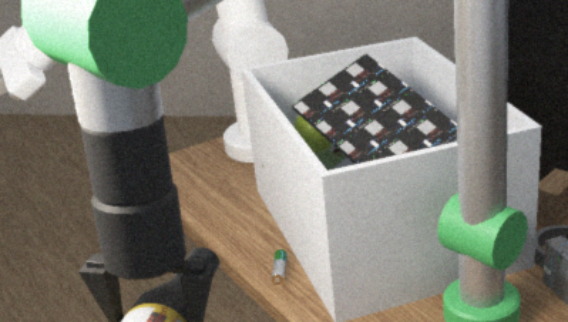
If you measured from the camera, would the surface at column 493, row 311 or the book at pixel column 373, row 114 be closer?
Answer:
the surface at column 493, row 311
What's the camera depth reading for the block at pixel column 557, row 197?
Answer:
1.22 meters
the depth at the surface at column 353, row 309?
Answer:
1.11 meters
